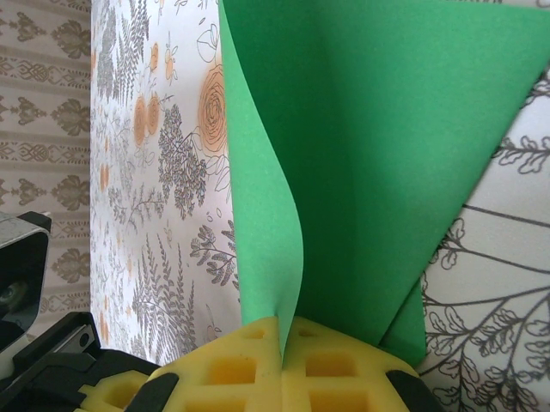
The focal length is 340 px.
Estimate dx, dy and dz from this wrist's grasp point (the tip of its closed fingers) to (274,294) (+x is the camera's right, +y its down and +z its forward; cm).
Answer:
(-0.2, -1.1, -0.2)

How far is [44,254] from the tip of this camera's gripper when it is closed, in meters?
0.081

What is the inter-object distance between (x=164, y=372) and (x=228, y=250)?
0.262 feet

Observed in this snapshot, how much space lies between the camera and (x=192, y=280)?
17.6 centimetres

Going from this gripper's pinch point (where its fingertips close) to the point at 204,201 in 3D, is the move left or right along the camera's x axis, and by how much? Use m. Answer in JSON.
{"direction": "left", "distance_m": 0.036}

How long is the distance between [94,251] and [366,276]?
0.552 m

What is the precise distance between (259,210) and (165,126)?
15.0cm

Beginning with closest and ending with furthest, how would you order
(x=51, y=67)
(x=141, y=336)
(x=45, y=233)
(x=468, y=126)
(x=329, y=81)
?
1. (x=468, y=126)
2. (x=329, y=81)
3. (x=45, y=233)
4. (x=141, y=336)
5. (x=51, y=67)

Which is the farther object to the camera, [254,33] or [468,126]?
[254,33]

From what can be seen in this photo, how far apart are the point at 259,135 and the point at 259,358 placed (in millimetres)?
51

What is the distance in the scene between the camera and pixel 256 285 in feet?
0.320

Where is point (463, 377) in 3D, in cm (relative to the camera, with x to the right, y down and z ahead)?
(3.5, 3.2, 6.2)

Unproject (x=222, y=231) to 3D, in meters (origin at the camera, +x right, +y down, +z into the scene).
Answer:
(-0.024, 0.011, 0.146)

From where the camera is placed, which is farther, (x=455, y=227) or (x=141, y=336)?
(x=141, y=336)

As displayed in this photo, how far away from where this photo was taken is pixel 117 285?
0.359 meters

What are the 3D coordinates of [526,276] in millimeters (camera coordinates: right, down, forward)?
(40, 12, 54)

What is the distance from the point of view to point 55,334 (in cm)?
14.6

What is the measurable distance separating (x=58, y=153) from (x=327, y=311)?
0.679m

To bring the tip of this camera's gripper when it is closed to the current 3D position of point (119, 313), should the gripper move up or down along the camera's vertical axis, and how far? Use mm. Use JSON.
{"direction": "down", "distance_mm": 78}

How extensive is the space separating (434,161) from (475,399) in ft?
0.146

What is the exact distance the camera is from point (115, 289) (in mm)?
369

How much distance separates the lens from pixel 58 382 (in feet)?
0.385

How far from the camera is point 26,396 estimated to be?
11.4 centimetres

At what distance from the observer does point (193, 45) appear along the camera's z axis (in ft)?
0.566

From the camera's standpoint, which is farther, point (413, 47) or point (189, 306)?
point (189, 306)

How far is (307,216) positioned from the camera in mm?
86

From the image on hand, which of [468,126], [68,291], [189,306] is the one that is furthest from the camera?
[68,291]
